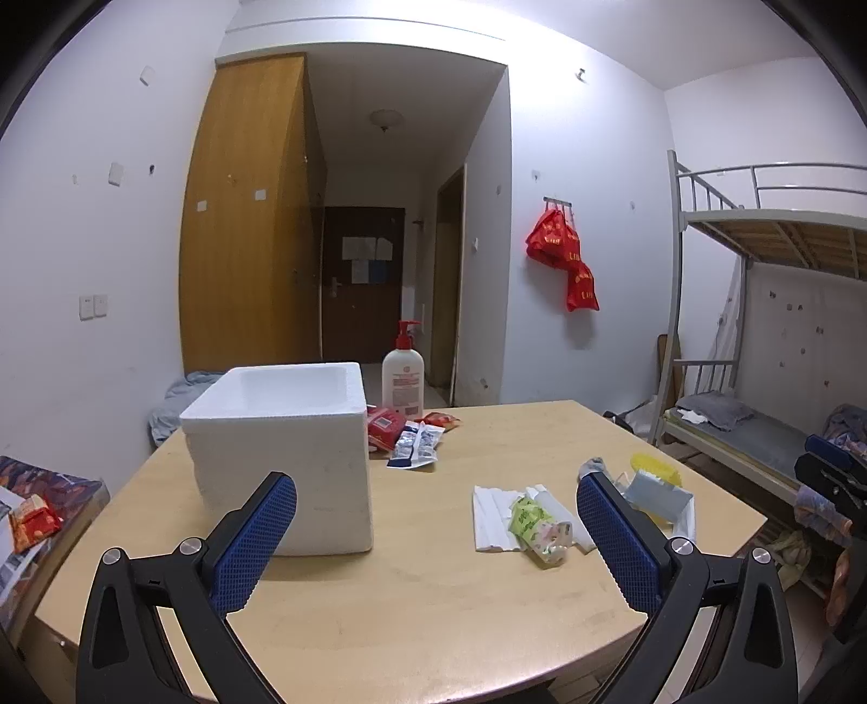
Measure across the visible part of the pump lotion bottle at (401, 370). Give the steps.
Real size: about 8.1 cm
Opposite edges: (381, 370), (424, 370)
Size in the image = 424 - 381 = 43 px
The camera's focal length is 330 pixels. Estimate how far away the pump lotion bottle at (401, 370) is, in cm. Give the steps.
Depth = focal length * real size / size in the image = 330 * 8.1 / 43 = 62.2 cm
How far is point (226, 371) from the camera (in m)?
1.619
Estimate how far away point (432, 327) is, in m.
3.359
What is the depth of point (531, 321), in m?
1.867
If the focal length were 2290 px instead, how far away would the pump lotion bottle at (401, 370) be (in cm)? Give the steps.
Depth = focal length * real size / size in the image = 2290 * 8.1 / 43 = 431.4 cm
